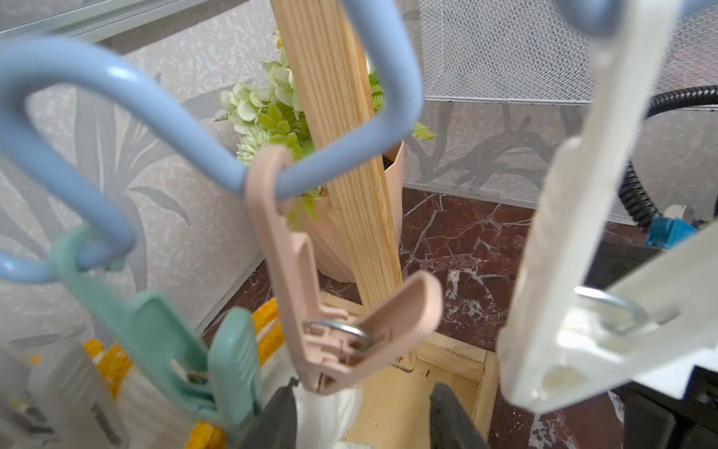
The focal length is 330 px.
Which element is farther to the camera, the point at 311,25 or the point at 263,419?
the point at 311,25

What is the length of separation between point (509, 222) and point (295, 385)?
20.16 inches

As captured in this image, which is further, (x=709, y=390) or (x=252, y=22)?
(x=252, y=22)

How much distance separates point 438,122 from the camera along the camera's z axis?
2.051 ft

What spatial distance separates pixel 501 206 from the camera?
1.895 feet

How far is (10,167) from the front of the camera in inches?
12.91

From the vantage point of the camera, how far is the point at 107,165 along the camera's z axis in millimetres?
400

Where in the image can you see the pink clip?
[342,329]

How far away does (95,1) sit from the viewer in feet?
1.155

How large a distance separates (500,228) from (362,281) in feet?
1.058

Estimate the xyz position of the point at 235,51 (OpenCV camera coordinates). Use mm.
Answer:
(-196, -258, 517)

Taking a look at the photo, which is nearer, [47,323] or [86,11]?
[86,11]

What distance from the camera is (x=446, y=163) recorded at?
0.675 m

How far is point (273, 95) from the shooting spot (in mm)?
314

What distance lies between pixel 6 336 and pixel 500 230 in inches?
25.32

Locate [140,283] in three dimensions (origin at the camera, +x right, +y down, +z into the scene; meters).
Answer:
(-0.302, 0.076, 0.459)

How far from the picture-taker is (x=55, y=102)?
347 millimetres

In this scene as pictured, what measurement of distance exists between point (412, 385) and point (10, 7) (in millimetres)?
545
